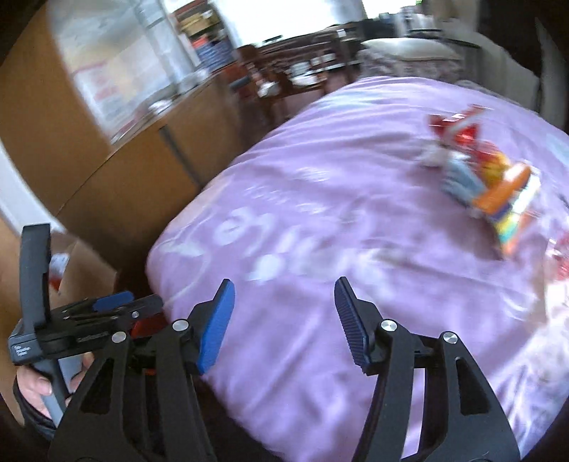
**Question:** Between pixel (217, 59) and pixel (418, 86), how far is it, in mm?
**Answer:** 3297 millimeters

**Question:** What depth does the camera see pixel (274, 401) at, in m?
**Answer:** 0.149 meters

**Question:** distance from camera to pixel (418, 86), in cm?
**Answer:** 43.4 centimeters

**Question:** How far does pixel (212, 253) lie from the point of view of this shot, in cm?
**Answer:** 28.6 centimeters

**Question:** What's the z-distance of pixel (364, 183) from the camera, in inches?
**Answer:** 10.6 inches

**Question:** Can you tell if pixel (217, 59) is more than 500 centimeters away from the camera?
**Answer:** No

